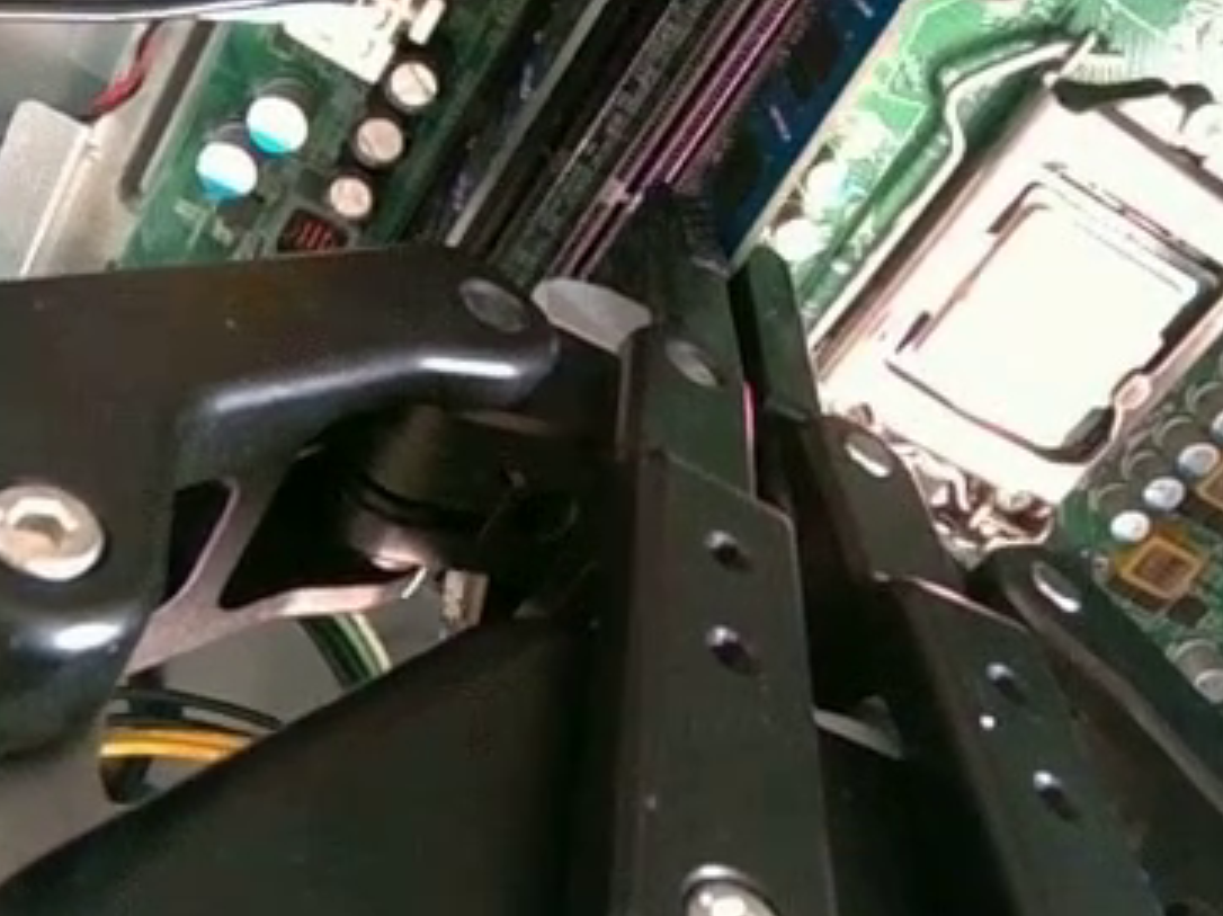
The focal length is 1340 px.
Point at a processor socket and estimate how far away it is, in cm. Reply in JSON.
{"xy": [1049, 299], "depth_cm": 18.9}
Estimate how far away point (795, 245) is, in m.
0.188
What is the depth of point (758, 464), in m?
0.132
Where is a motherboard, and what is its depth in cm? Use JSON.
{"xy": [1184, 76], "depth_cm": 17.8}
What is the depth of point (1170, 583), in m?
0.215
